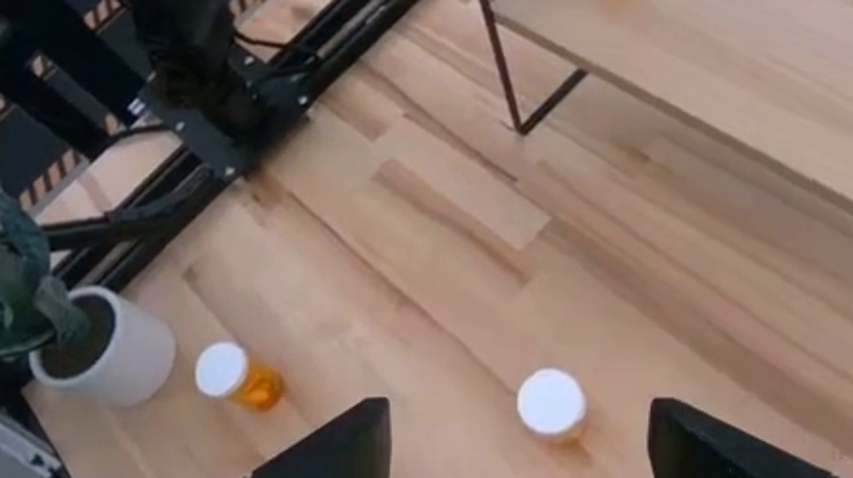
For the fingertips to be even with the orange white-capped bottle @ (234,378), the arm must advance 13.4 inches.
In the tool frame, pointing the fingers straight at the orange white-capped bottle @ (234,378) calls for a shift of 7.5 inches to the left and 6.4 inches down.
